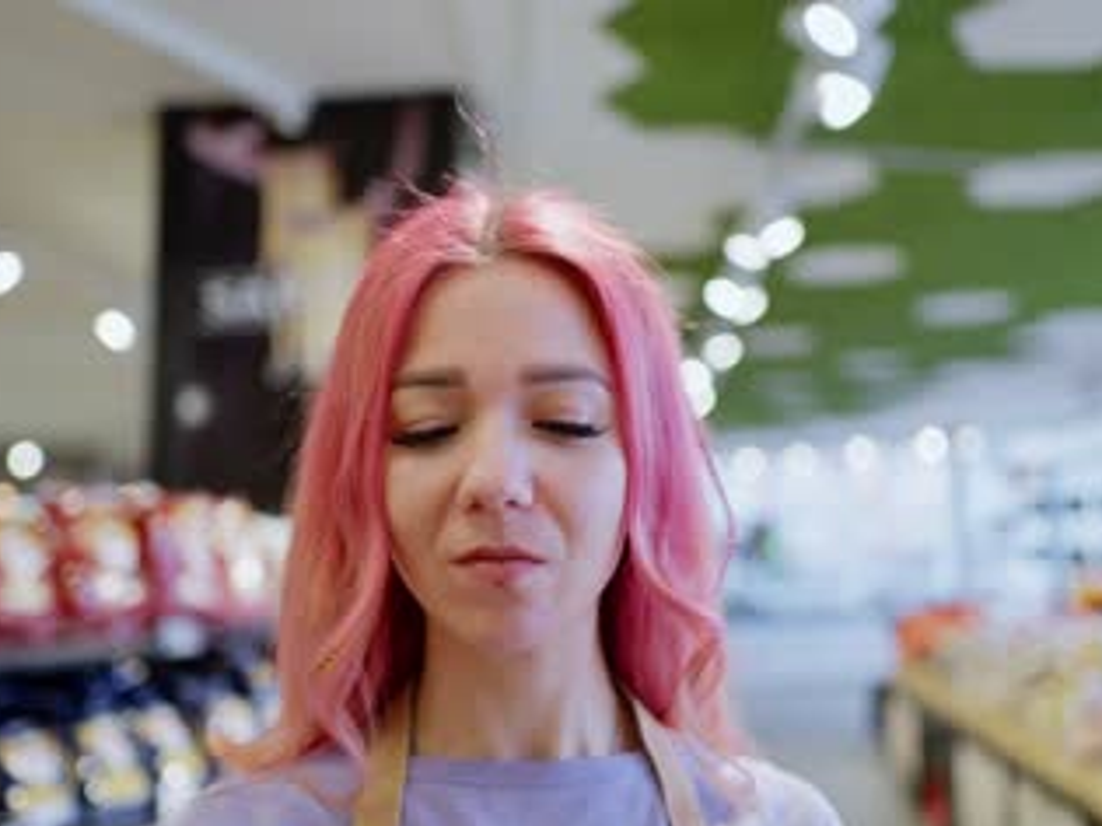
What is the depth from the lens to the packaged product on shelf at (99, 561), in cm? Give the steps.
Edge pixels: (90, 487), (111, 635)
True size across the view ~ 25.0 cm
Size in pixels = sqrt((111 - 90)**2 + (635 - 487)**2) = 149 px
Focal length ~ 1300 px
Depth = focal length * true size / size in pixels = 1300 * 25.0 / 149 = 218.1 cm
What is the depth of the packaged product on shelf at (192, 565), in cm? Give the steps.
Edge pixels: (184, 492), (202, 621)
True size across the view ~ 23.7 cm
Size in pixels = sqrt((202 - 184)**2 + (621 - 492)**2) = 130 px
Depth = focal length * true size / size in pixels = 1300 * 23.7 / 130 = 237.0 cm
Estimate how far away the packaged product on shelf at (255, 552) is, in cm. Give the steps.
Edge pixels: (241, 500), (241, 623)
True size across the view ~ 24.5 cm
Size in pixels = 623 - 500 = 123 px
Depth = focal length * true size / size in pixels = 1300 * 24.5 / 123 = 258.9 cm
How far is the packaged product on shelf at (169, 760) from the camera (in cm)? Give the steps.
Edge pixels: (152, 700), (182, 807)
True size across the view ~ 20.4 cm
Size in pixels = sqrt((182 - 152)**2 + (807 - 700)**2) = 111 px
Depth = focal length * true size / size in pixels = 1300 * 20.4 / 111 = 238.9 cm
